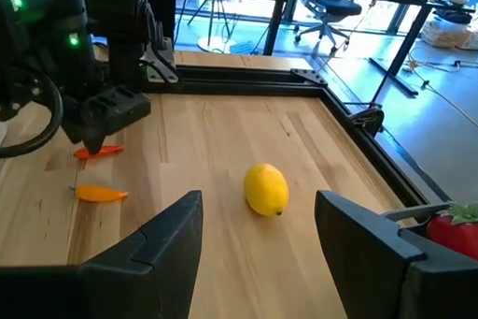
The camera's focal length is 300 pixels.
If a zoomed-in crop is centered on the small orange pepper @ (91,193) and I want it on the lemon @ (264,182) instead, which way do I slide the crop, left or right?
Answer: right
On a round trip from its current spot to the small orange-red pepper @ (106,151) and back, does the gripper's return leg head left in the camera view?
Answer: no
Judged from the camera's view, is the sentence 'the small orange-red pepper @ (106,151) is not on the gripper's right' false or true?
Answer: true
In a Ken Burns effect going from the lemon to the red toy tomato @ (466,229), does the view drift right or left?
Answer: right
If you guide a person facing the camera toward the small orange pepper @ (91,193) by clock directions, with 12 straight ahead, is it closer to 3 o'clock or 9 o'clock?
Answer: 3 o'clock
Which way must the camera pan, left or right, for the red toy tomato @ (466,229) to arrive at the middle of the frame?
Answer: right
